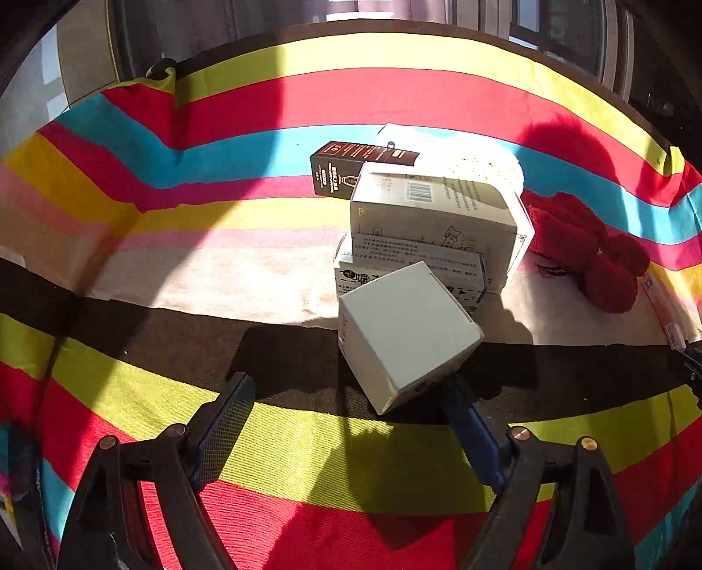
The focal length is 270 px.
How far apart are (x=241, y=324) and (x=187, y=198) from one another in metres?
0.196

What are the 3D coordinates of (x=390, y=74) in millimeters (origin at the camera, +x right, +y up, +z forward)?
(43, 223, 190)

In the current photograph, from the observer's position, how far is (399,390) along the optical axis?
8.0 cm

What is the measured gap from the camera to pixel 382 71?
0.624ft

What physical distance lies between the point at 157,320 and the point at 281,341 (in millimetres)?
94

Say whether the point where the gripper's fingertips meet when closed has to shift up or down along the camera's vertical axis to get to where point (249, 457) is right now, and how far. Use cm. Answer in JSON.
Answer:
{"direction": "down", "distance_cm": 3.4}

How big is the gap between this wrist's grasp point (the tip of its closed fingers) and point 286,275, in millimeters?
73

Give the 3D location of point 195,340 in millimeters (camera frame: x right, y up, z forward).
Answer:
(-87, -22, 139)

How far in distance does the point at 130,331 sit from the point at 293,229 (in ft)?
0.465

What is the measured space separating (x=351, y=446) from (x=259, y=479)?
0.142 feet

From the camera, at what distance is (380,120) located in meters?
0.222

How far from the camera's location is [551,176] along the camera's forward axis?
21.0cm

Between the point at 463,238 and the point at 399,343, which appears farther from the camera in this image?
the point at 463,238

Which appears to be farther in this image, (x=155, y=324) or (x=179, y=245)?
(x=179, y=245)

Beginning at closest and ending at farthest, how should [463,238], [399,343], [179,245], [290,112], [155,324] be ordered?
1. [399,343]
2. [463,238]
3. [155,324]
4. [179,245]
5. [290,112]

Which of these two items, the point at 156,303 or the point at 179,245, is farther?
the point at 179,245

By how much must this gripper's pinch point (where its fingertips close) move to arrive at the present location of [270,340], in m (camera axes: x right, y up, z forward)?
(-0.040, 0.015, 0.007)

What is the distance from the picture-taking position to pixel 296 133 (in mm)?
243

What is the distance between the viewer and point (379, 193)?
0.126m

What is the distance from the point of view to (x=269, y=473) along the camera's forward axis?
9.7cm

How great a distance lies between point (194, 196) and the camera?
24.4 centimetres

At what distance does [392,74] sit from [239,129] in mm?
178

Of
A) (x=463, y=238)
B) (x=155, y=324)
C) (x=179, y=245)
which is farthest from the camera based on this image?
(x=179, y=245)

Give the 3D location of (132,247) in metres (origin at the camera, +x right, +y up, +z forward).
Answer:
(-0.210, 0.055, 0.201)

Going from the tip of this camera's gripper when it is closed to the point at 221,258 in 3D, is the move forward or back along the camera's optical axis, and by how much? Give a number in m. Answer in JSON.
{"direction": "forward", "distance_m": 0.049}

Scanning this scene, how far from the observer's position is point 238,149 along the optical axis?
0.256 metres

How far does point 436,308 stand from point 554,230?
118mm
